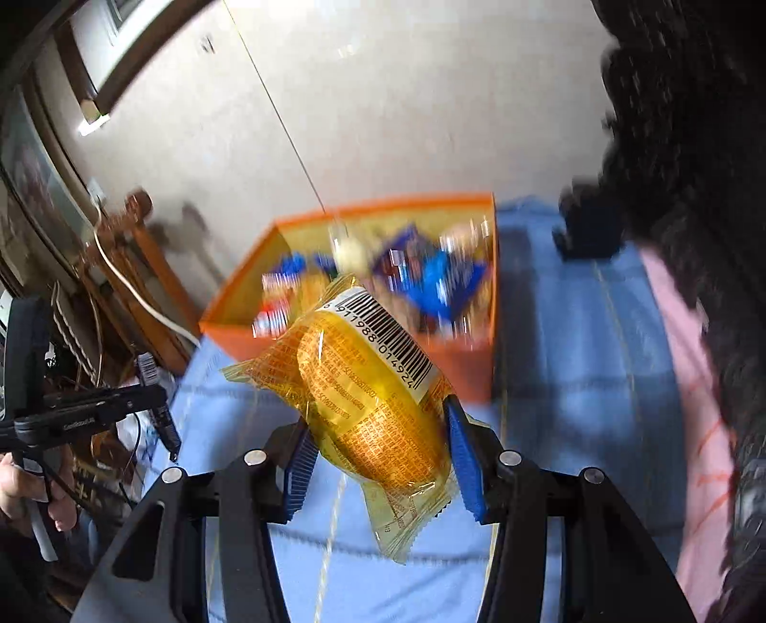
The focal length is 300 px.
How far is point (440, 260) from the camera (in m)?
0.277
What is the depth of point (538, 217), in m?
0.399
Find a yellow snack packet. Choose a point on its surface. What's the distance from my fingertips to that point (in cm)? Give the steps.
Where the fingertips would meet: at (387, 407), depth ≈ 12.9 cm
Yellow snack packet: at (363, 384), depth ≈ 10.2 cm
Ahead = object depth - fingertip depth = 10.2 - 12.9 = -2.7 cm
Right of the fingertips ≈ -0.9 cm
Down from the fingertips ≈ -1.6 cm
Distance = √(ahead² + right² + down²) = √((-2.7)² + (-0.9)² + (-1.6)²) = 3.3 cm
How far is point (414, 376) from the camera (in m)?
0.112
